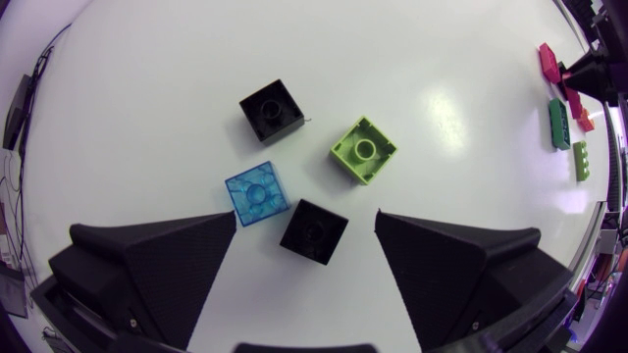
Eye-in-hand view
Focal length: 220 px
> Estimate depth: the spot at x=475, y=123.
15.3 cm
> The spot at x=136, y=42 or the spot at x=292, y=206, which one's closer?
The spot at x=292, y=206
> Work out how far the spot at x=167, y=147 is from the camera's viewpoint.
16.0 cm
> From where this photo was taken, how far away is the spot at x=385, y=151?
14.0 cm
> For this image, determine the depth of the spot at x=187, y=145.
15.9 cm
